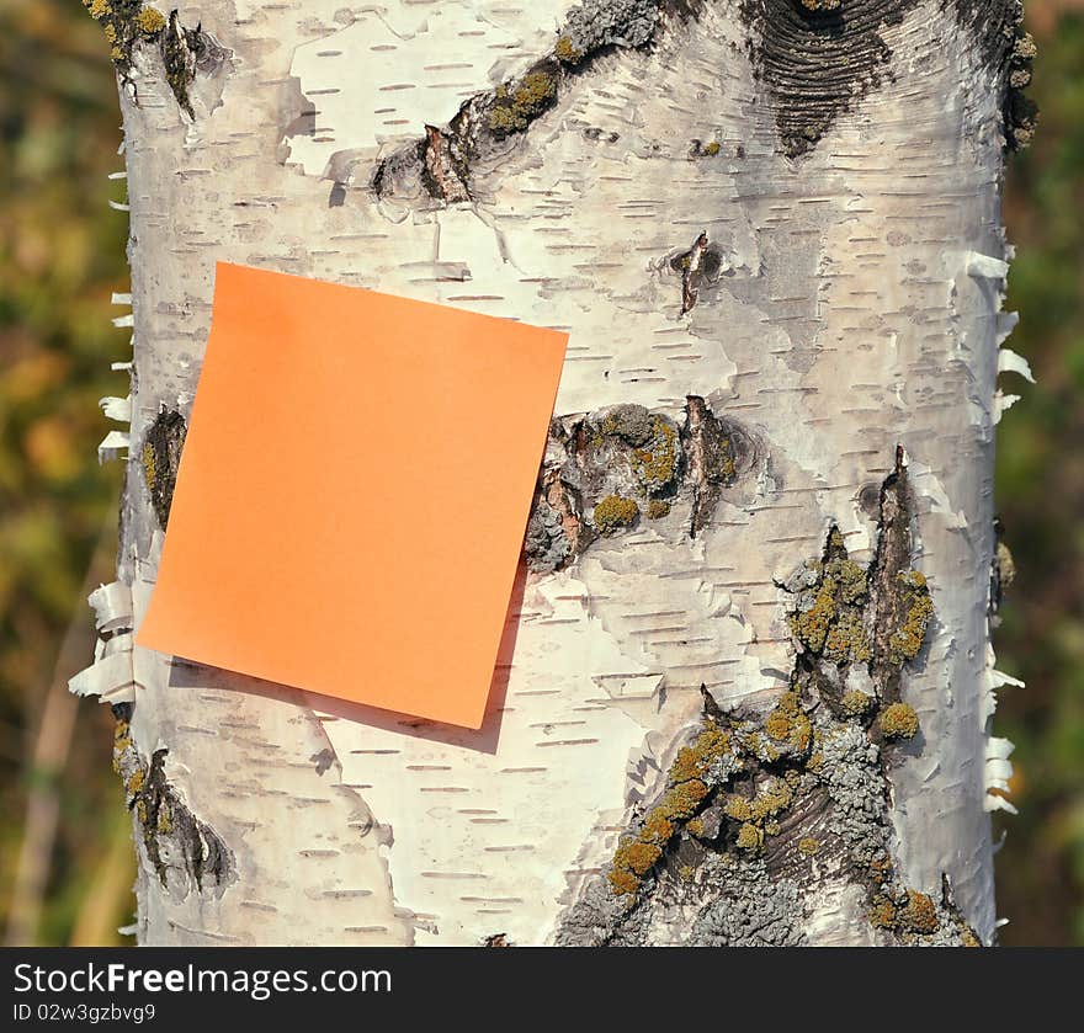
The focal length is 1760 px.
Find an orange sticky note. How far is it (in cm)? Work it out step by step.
Pixel: (355, 491)
Edge pixels: (314, 691), (392, 296)
Apparent size = √((392 − 314)² + (691 − 296)²) = 403 px
Real size ≈ 7.6 cm
Depth = focal length × real size ÷ apparent size = 1760 × 7.6 ÷ 403 = 33.2 cm
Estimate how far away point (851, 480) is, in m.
0.344
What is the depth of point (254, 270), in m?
0.334
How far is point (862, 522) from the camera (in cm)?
34.6
